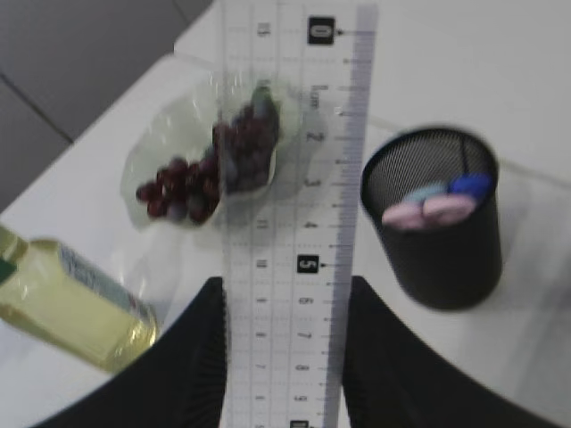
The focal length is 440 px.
[request] Distance of point column 277, row 366 from the lens, in cm?
[reply] The camera is separated from point column 277, row 366 by 12.1 centimetres.
[request] Has point column 153, row 34 got more than 50 centimetres of space between it and the camera?
[reply] yes
[request] Looking at this photo, what's the depth of point column 69, row 139, in cm?
[reply] Point column 69, row 139 appears at a camera distance of 107.3 centimetres.
